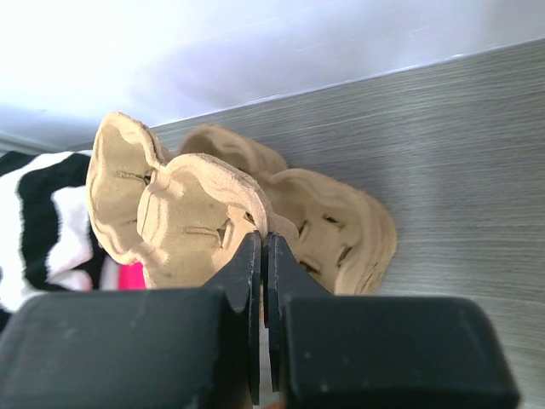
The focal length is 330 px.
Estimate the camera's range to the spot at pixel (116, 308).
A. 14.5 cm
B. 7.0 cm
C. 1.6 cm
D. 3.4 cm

D.

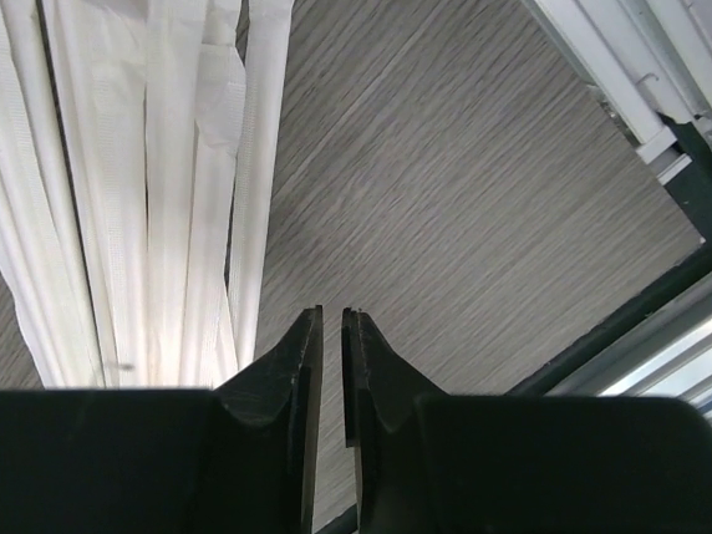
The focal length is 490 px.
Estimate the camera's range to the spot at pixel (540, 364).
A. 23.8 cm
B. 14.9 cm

A.

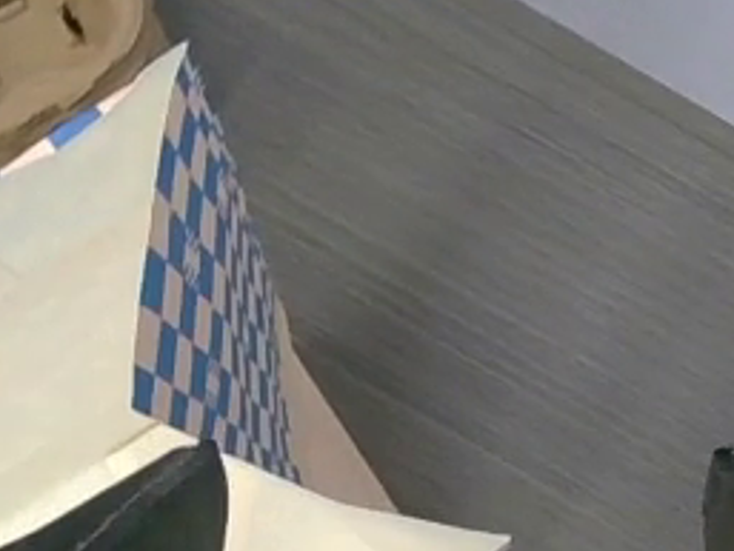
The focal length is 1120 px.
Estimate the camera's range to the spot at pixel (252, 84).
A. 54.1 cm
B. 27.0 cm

A.

